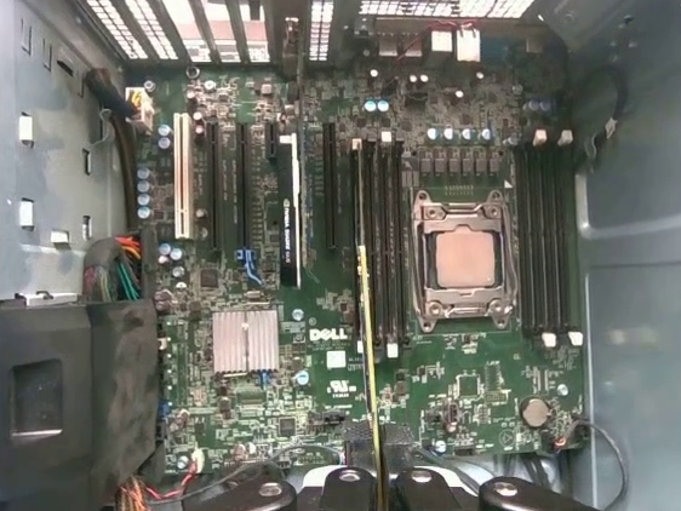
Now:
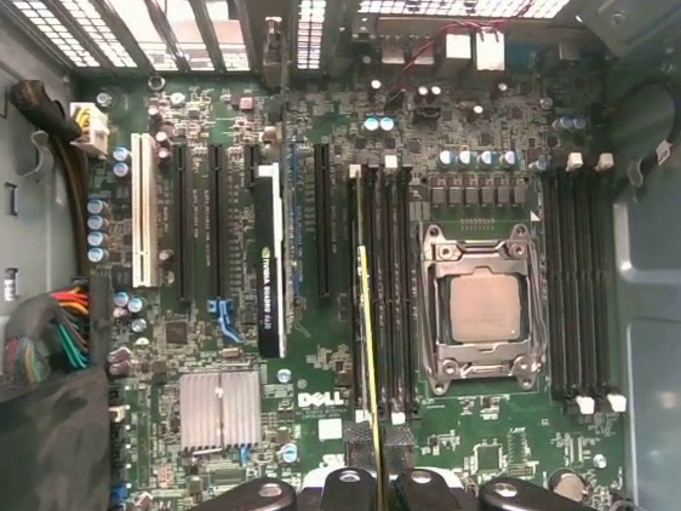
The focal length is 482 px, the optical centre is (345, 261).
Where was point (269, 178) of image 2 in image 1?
[289, 145]
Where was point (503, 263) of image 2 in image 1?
[480, 222]
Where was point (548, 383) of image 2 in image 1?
[519, 324]
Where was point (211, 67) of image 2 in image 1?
[237, 59]
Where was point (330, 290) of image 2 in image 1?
[336, 243]
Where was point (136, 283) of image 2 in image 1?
[177, 235]
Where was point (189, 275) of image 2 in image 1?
[220, 230]
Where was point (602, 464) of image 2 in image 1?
[565, 392]
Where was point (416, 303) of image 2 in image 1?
[407, 255]
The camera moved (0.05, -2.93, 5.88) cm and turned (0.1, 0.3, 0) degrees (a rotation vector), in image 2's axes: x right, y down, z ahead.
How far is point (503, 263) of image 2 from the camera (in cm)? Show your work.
Same point in image 1: (480, 222)
Lens distortion: small
Corrected for the turn = (480, 222) rotated by (-0.1, -0.3, 0) degrees = (477, 223)
Parallax in y = 223 - 263 = -40 px
Pixels from centre = 223 - 261 = -38 px
Depth = (focal length × move down - pixels from centre × move ahead) / parallax = (482 × (-2.93) - (-38) × 5.88) / (-40) = (-1412.26 - (-223.44)) / (-40) = -1188.82 / (-40) = 29.7 cm
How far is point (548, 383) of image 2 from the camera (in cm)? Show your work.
Same point in image 1: (519, 324)
Lens distortion: small
Corrected for the turn = (519, 324) rotated by (-0.1, -0.3, 0) degrees = (516, 325)
Parallax in y = 325 - 383 = -58 px
Pixels from centre = 325 - 261 = 64 px
Depth = (focal length × move down - pixels from centre × move ahead) / parallax = (482 × (-2.93) - 64 × 5.88) / (-58) = (-1412.26 - 376.32) / (-58) = -1788.58 / (-58) = 30.8 cm
